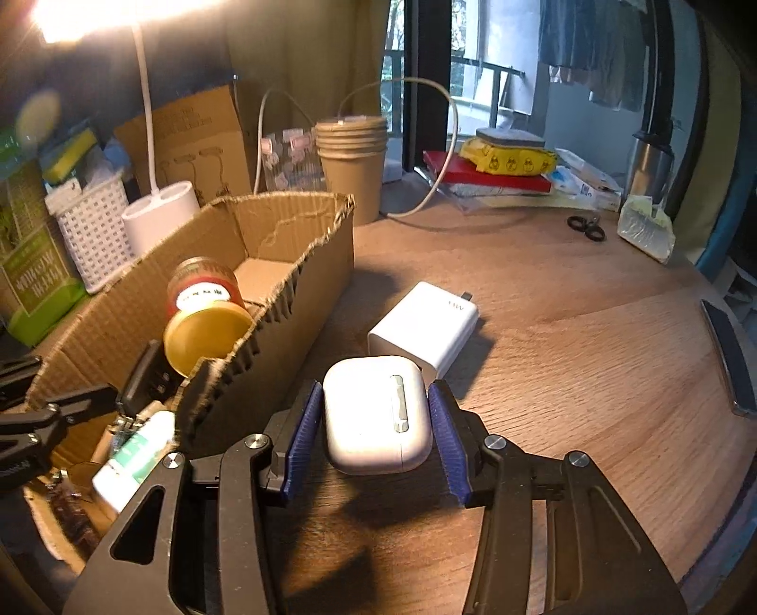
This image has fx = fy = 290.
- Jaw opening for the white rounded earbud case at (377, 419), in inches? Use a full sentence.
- The physical width of the white rounded earbud case at (377, 419) comes out to 1.6 in.
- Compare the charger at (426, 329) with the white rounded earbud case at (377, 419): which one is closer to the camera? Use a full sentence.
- Of the charger at (426, 329) and the white rounded earbud case at (377, 419), the camera is closer to the white rounded earbud case.
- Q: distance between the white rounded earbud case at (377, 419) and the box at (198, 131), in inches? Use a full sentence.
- Measured in 3D, the distance from the white rounded earbud case at (377, 419) to the box at (198, 131) is 12.6 in.
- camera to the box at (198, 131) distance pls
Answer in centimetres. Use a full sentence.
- In camera coordinates, the box at (198, 131) has a depth of 22.4 cm.
